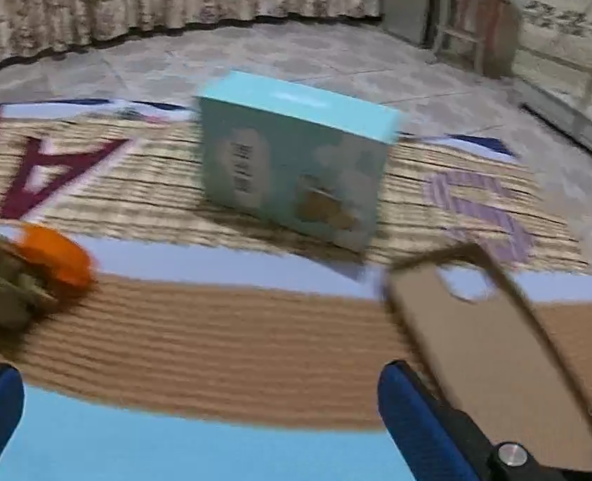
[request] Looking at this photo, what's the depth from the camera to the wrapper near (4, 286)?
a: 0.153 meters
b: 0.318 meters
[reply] a
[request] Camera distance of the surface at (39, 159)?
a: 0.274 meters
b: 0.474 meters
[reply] a
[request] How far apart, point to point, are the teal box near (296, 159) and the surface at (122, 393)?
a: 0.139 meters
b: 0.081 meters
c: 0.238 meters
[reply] a
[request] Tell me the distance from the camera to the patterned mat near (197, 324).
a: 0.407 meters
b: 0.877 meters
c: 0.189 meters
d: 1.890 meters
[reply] c
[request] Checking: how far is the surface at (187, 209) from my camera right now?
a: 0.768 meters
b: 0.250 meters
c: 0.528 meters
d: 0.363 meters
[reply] b
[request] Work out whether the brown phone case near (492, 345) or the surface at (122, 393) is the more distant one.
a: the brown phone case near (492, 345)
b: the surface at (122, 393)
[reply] a
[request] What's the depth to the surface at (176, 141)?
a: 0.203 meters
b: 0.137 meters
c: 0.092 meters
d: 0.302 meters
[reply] d
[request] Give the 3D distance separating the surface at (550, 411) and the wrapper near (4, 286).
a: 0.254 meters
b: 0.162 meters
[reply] a
